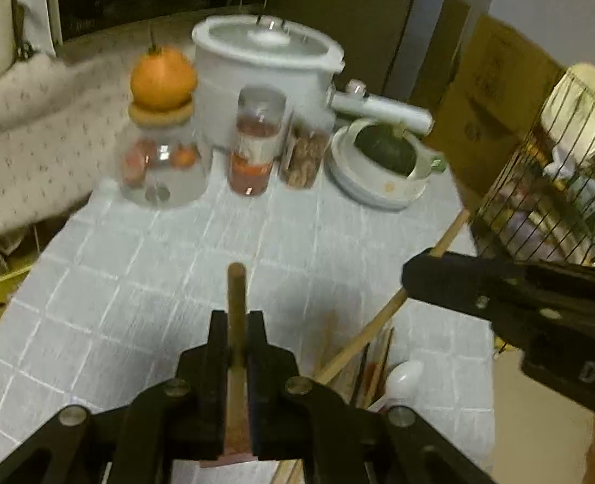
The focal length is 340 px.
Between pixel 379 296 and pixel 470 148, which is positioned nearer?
pixel 379 296

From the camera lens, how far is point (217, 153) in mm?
513

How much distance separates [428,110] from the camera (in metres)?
0.99

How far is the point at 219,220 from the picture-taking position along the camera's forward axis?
0.43m

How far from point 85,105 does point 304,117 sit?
386 millimetres

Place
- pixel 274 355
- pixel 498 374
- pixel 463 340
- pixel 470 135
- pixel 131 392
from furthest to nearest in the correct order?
pixel 470 135
pixel 498 374
pixel 463 340
pixel 131 392
pixel 274 355

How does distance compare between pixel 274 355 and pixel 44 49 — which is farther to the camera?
pixel 44 49

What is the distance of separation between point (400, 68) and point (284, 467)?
2.560 ft

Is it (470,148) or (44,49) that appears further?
(470,148)

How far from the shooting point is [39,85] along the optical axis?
1.186 feet

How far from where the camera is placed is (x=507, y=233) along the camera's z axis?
593 millimetres

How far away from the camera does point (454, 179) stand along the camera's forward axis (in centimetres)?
116.9

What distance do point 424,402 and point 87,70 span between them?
68.2 centimetres

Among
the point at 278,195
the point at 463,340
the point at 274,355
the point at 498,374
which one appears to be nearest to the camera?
the point at 274,355

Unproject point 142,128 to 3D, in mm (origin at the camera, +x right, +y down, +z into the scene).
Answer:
(-179, -135, 348)

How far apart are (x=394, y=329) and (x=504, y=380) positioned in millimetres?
554

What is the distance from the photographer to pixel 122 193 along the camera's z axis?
408mm

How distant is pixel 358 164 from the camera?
0.48 metres

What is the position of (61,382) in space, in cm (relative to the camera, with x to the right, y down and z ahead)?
(-22.3, 14.1, 24.5)

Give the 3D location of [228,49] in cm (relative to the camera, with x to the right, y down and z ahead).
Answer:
(-8.2, -25.4, 38.2)

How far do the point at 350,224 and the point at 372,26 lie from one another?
1.697ft

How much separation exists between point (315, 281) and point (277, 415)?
1.089 feet

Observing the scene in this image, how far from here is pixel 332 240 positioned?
454 mm
